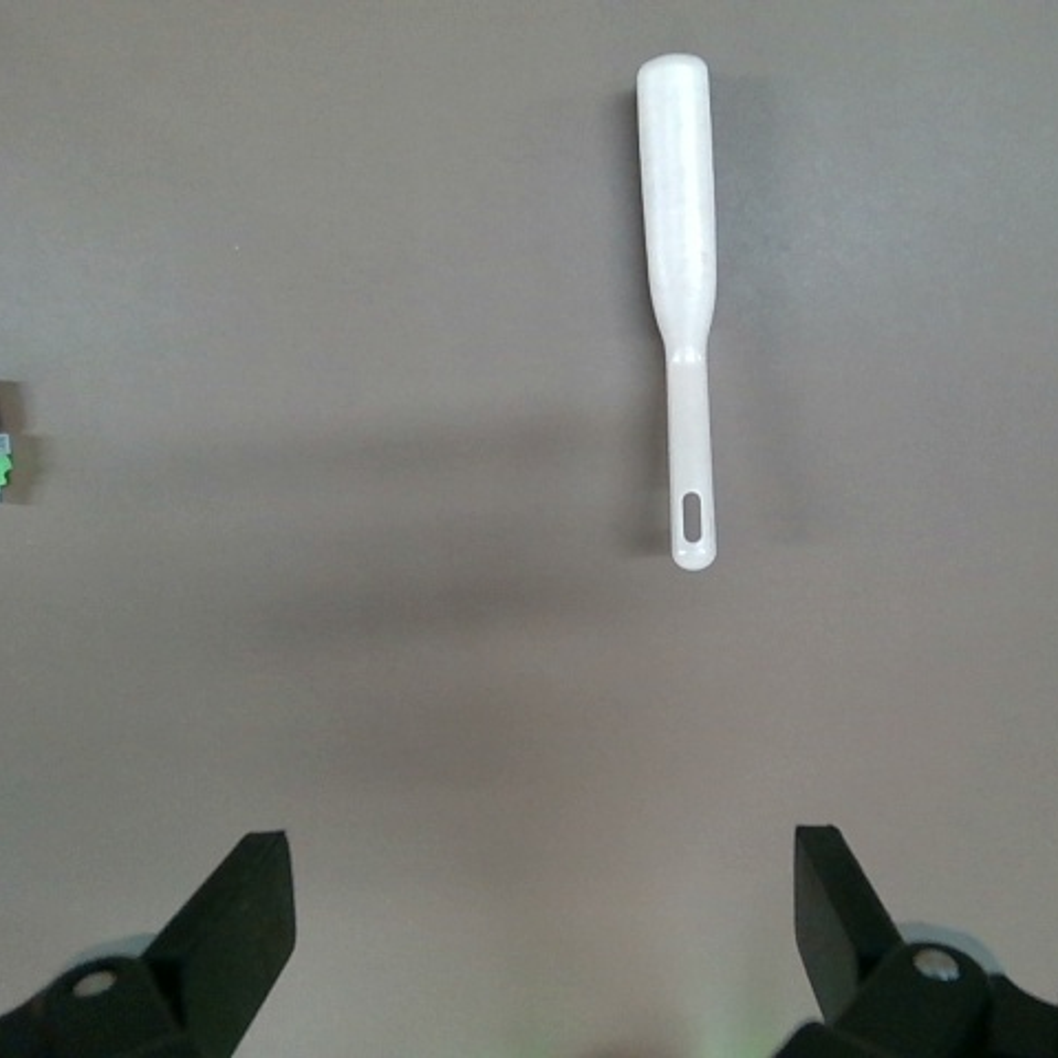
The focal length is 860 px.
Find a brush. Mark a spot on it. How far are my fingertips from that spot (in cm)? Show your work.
Where the fingertips would meet: at (544, 843), depth ≈ 16.4 cm
Brush: at (682, 267), depth ≈ 47.4 cm
Ahead = object depth - fingertip depth = 47.4 - 16.4 = 31.0 cm
Right of the fingertips ≈ 5.6 cm
Down from the fingertips ≈ -20.7 cm
Total distance = √(ahead² + right² + down²) = √(31.0² + 5.6² + (-20.7)²) = 37.7 cm
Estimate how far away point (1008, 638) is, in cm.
56.1
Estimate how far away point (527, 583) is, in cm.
57.1
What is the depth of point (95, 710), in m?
0.614
